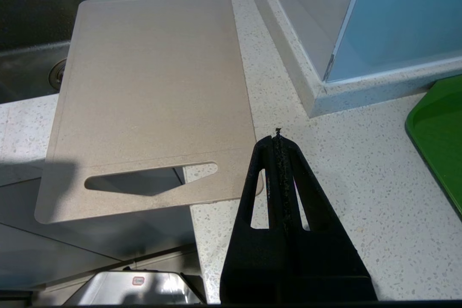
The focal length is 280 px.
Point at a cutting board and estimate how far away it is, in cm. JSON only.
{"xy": [152, 114], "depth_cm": 35.4}
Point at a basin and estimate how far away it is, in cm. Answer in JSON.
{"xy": [23, 27], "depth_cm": 65.7}
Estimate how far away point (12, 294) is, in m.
0.93
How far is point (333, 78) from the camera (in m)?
0.32
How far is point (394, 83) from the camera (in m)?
0.34
